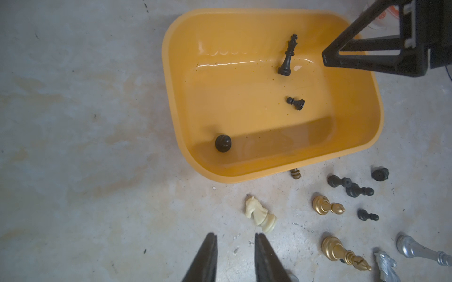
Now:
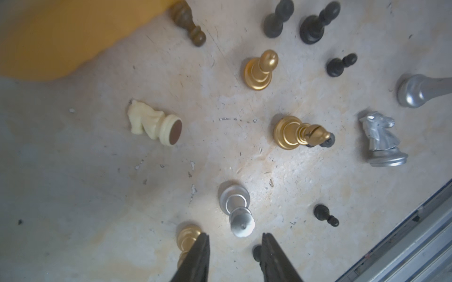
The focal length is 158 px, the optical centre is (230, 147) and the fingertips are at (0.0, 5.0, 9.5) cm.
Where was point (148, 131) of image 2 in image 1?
[257, 219]
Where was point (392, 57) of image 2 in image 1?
[394, 219]
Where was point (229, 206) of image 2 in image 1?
out of view
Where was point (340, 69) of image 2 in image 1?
[366, 217]
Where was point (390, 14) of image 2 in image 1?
[393, 194]
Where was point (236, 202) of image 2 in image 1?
out of view
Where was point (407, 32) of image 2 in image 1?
[401, 207]
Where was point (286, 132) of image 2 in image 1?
[335, 250]
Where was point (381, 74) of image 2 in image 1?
[388, 227]
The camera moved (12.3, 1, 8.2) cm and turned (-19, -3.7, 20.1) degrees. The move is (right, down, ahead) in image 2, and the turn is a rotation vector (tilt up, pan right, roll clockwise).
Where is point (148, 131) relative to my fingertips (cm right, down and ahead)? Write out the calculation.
Same point in image 1: (257, 219)
Lens distortion: small
Without the rotation = (257, 219) rotated by (19, 3.7, -20.1) degrees = (278, 150)
Shift in x = 278 - 148 = 130 px
Pixels from centre = 278 - 230 = 48 px
Depth = (focal length · move right - pixels from centre · move ahead) / shift = (158 · 12.3 - 48 · 8.2) / 130 = (1943.4 - 393.6) / 130 = 1549.8 / 130 = 11.9 cm
Right of the camera = (x - centre x) · depth / focal length = (148 - 230) · 11.9 / 158 = -6.2 cm
Down from the camera = (y - centre y) · depth / focal length = (131 - 147) · 11.9 / 158 = -1.2 cm
Offset = (right, down, depth) - fingertips = (-6.2, -1.2, 11.9) - (0.0, 5.0, 9.5) = (-6.2, -6.2, 2.4) cm
Between the fingers? no
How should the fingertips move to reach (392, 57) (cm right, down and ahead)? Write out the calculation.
Same point in image 1: (394, 219)
Lens distortion: small, but non-square pixels can throw off triangulation
Estimated depth ≈ 15.7 cm
Right of the camera ≈ 16.1 cm
Down from the camera ≈ -8.4 cm
Offset = (right, down, depth) - fingertips = (16.1, -8.4, 15.7) - (0.0, 5.0, 9.5) = (16.1, -13.4, 6.2) cm
Between the fingers? no
